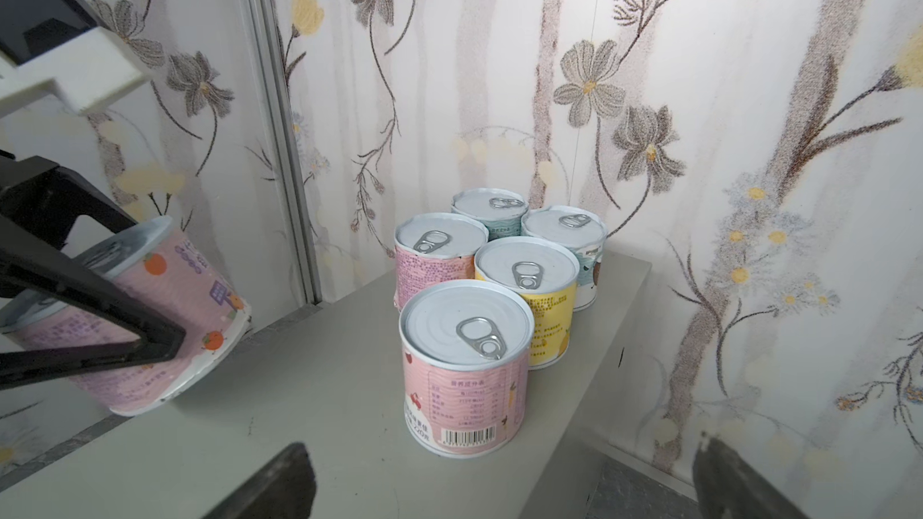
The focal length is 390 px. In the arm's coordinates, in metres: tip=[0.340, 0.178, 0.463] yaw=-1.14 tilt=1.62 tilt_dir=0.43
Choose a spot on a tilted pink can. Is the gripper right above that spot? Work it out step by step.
Tilted pink can: pixel (178, 296)
Spot straight below the gripper: below the picture
Offset right in the picture ≈ -0.154 m
Offset up in the picture ≈ 0.097 m
Picture right, in the arm's axes = (cos(yaw), sin(yaw)) = (cos(-1.14), sin(-1.14)) = (0.418, -0.909)
Picture up, in the arm's axes = (-sin(yaw), cos(yaw)) = (0.909, 0.418)
Move = offset right × picture right + offset up × picture up = -0.154 × (0.418, -0.909) + 0.097 × (0.909, 0.418) = (0.024, 0.181) m
Target = tip + move = (0.340, 0.178) + (0.024, 0.181) = (0.364, 0.359) m
Length of the move = √(0.024² + 0.181²) = 0.183 m
Lined up (within 0.02 m)? 0.183 ≥ 0.02, so no
